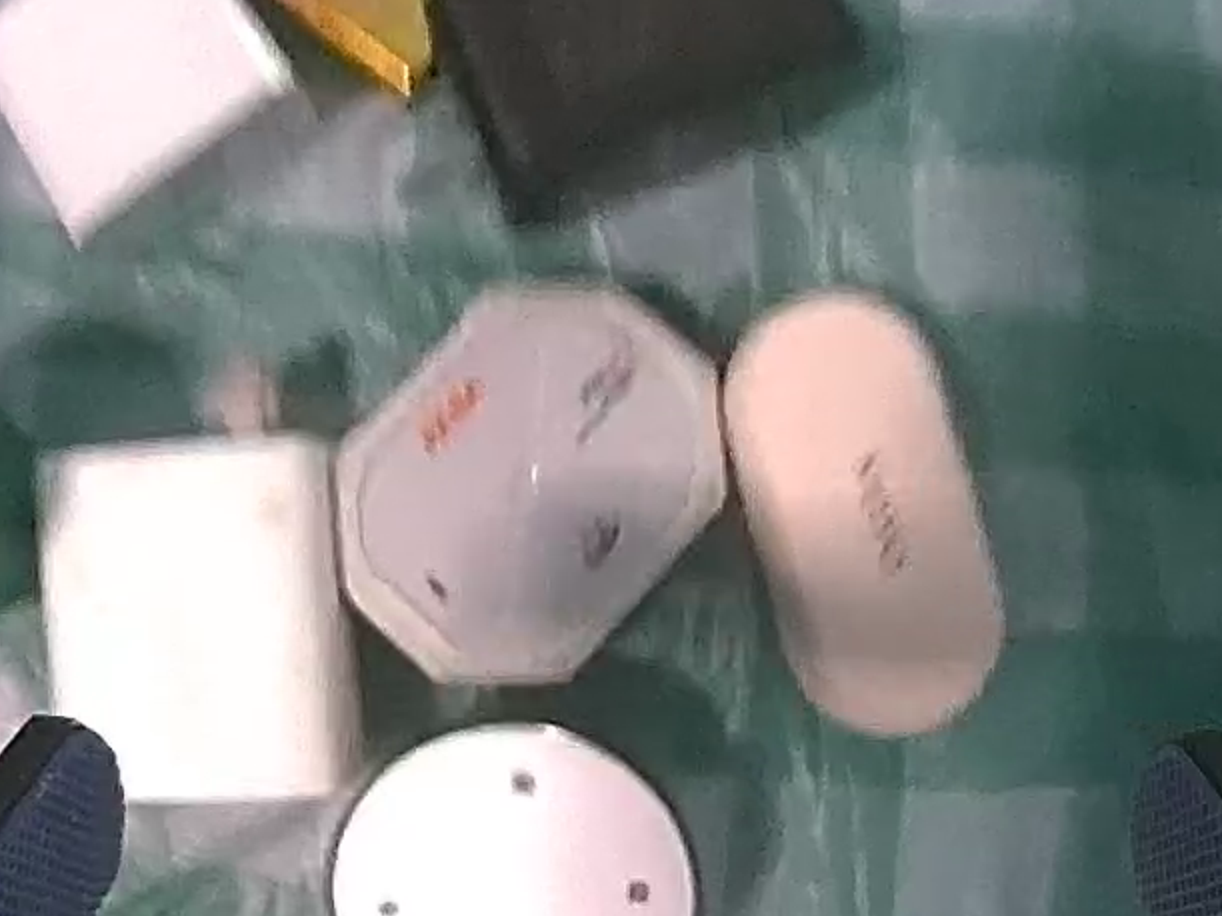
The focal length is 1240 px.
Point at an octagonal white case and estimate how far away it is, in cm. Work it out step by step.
Pixel: (533, 473)
Endpoints: (384, 638), (673, 328)
Apparent size = √((673 − 384)² + (638 − 328)²) = 424 px
Physical size ≈ 6.8 cm
Distance = focal length × physical size / apparent size = 1240 × 6.8 / 424 = 19.9 cm
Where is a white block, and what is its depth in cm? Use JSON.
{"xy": [193, 613], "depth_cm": 18.3}
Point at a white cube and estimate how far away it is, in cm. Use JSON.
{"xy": [123, 63], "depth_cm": 19.5}
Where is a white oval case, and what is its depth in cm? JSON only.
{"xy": [861, 503], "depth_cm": 19.1}
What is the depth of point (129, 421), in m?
0.214
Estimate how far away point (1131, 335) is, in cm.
21.9
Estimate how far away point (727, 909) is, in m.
0.204
